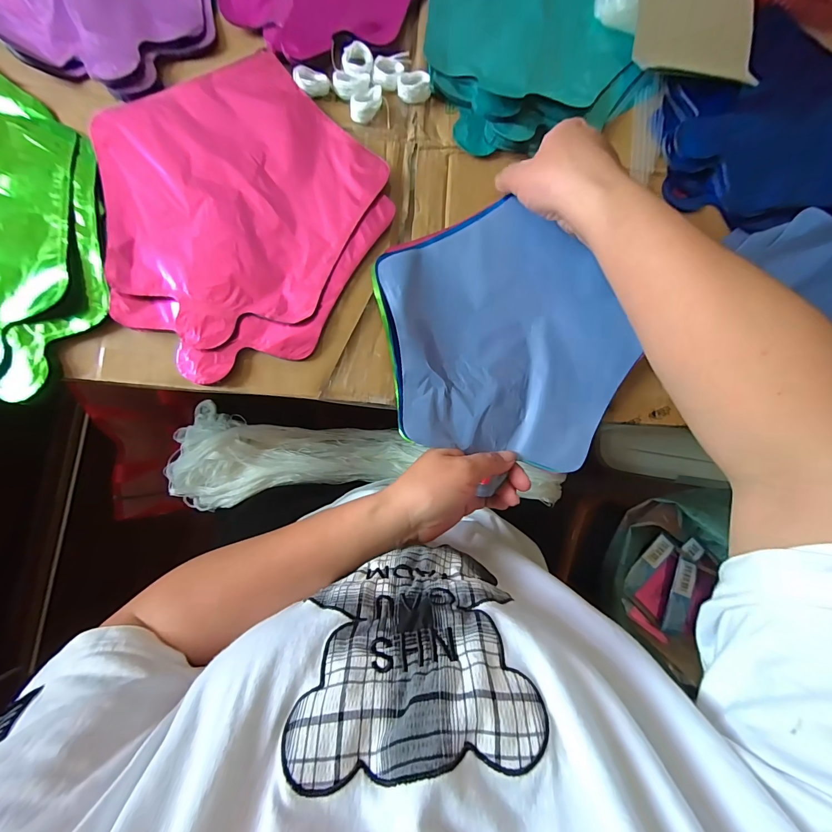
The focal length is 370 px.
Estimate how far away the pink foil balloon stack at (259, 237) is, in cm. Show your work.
Edges: (225, 66), (225, 378)
Actual span: about 26.6 cm
Apparent span = 378 - 66 = 312 px
Distance from the camera = focal length * actual span / apparent span = 370 * 26.6 / 312 = 31.5 cm
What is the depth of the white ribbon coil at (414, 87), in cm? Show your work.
Edges: (396, 88), (431, 88)
Actual span: about 3.3 cm
Apparent span = 431 - 396 = 35 px
Distance from the camera = focal length * actual span / apparent span = 370 * 3.3 / 35 = 34.9 cm
